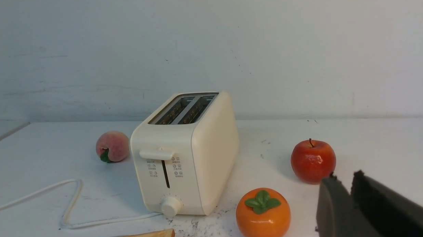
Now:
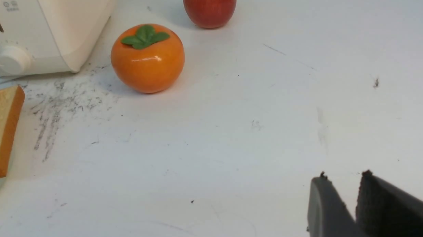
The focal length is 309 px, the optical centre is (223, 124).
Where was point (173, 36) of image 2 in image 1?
[283, 203]
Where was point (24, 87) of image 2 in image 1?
[171, 222]
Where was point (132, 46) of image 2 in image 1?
[252, 209]
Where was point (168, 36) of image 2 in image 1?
[279, 203]
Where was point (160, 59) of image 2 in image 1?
[273, 222]
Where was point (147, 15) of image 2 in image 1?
[260, 163]
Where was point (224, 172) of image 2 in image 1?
out of view
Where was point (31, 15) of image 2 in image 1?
[188, 180]
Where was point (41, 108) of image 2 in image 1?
out of view
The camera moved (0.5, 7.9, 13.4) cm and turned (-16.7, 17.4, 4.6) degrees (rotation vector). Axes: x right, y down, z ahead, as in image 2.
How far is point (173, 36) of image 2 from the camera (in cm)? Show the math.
In image 1: (283, 203)
Lens distortion: small
With the camera's turn undone = (283, 203) rotated by (16.7, -17.4, -4.6) degrees = (190, 109)
Shift in y = 109 - 36 = 73 px
Pixels from centre = 109 - 124 = -15 px
Depth = (focal length * move down - pixels from centre * move ahead) / shift = (309 * 7.9 - (-15) * 13.4) / 73 = (2441.1 - (-201)) / 73 = 2642.1 / 73 = 36.2 cm
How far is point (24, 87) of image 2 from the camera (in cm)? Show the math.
In image 1: (171, 222)
Lens distortion: small
With the camera's turn undone = (171, 222) rotated by (16.7, -17.4, -4.6) degrees = (76, 141)
Shift in y = 141 - 87 = 54 px
Pixels from centre = 141 - 124 = 17 px
Depth = (focal length * move down - pixels from centre * move ahead) / shift = (309 * 7.9 - 17 * 13.4) / 54 = (2441.1 - 227.8) / 54 = 2213.3 / 54 = 41.0 cm
